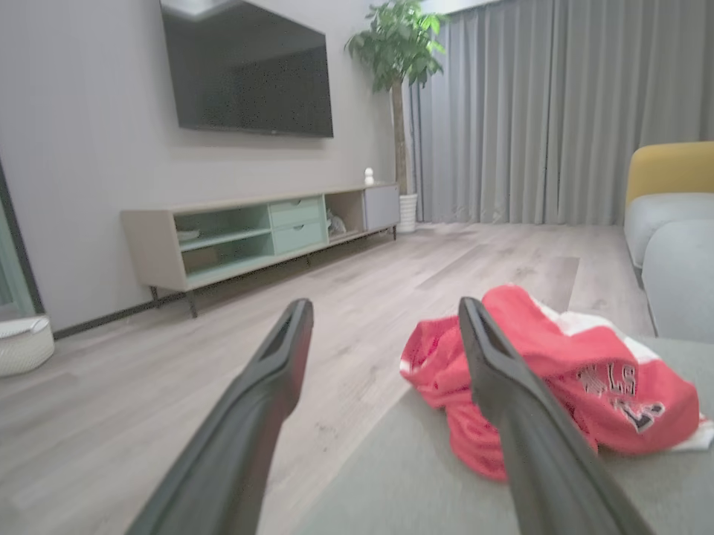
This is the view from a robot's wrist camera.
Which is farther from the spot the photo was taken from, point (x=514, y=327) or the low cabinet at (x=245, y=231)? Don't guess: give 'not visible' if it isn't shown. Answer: The low cabinet at (x=245, y=231)
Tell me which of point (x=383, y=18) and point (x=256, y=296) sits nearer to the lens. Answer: Point (x=256, y=296)
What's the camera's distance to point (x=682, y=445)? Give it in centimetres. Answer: 24 centimeters
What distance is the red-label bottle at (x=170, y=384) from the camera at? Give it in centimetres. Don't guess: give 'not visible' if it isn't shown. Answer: not visible
